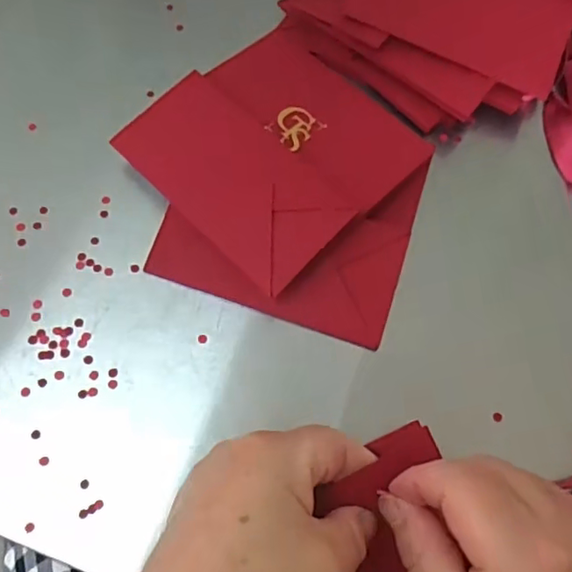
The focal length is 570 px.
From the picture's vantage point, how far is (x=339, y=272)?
320 mm

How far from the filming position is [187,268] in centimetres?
32.8

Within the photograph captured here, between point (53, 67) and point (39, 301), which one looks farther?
point (53, 67)

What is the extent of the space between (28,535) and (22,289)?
0.13m

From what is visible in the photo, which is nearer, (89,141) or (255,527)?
(255,527)

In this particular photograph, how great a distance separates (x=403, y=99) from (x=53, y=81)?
0.23 metres

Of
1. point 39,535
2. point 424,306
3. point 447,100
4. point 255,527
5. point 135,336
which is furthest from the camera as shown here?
point 424,306

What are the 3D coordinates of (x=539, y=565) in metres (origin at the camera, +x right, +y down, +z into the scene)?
(0.085, 0.093, 0.191)

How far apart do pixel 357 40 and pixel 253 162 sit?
0.11 m

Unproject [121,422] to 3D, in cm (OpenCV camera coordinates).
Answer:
(-8.6, 7.2, 30.0)

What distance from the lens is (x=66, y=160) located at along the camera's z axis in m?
0.36

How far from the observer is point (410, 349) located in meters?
0.44

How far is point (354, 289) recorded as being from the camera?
0.32 metres

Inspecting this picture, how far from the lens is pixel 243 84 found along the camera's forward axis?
0.36m

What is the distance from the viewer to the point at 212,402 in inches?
12.17

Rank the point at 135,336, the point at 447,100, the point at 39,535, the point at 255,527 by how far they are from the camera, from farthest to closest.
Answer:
the point at 447,100, the point at 135,336, the point at 39,535, the point at 255,527

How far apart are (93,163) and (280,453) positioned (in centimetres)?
23.1

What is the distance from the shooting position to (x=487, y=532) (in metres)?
0.20

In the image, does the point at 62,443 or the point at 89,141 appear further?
the point at 89,141

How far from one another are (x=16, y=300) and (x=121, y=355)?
70 mm

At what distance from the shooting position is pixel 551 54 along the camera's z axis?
362 mm

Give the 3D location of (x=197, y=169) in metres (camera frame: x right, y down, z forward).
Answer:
(-0.050, -0.066, 0.327)

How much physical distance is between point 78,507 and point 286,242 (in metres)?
0.17
